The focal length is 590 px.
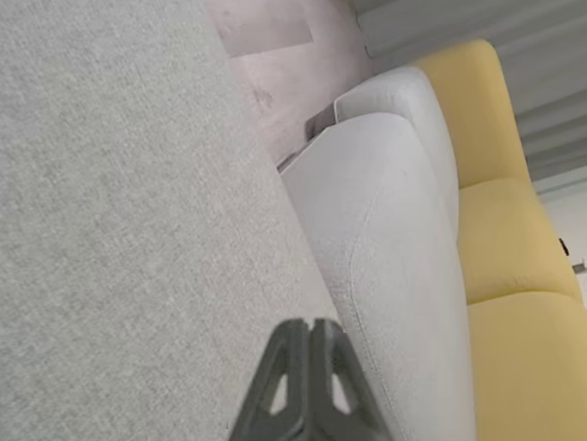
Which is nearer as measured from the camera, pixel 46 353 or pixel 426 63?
pixel 46 353

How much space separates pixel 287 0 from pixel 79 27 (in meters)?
2.034

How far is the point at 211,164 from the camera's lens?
11.37 inches

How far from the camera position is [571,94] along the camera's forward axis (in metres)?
3.465

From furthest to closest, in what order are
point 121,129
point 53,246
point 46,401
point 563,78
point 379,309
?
point 563,78 → point 379,309 → point 121,129 → point 53,246 → point 46,401

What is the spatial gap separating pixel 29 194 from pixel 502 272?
1812mm

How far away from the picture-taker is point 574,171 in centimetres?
356.5

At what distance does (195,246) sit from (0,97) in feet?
0.309

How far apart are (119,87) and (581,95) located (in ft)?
12.200

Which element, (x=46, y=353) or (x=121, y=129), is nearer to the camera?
(x=46, y=353)

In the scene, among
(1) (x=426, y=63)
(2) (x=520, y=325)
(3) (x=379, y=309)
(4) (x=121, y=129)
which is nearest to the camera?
(4) (x=121, y=129)

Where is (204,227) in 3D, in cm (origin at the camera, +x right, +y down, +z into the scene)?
(-3.9, 0.3, 25.7)

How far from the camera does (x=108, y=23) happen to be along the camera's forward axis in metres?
0.244

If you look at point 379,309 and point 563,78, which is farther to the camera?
point 563,78

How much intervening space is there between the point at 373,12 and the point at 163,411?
3.613 meters

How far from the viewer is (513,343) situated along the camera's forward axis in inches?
56.97

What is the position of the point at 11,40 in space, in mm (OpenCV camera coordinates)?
(-86, -55, 186)

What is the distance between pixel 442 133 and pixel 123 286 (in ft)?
7.375

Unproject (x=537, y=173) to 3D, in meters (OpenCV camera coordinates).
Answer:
(1.505, -0.287, 3.651)

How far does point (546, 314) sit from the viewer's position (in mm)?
1537

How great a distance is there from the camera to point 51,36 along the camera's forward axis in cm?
20.5

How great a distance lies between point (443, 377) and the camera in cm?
79.2

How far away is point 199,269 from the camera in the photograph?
0.241 meters
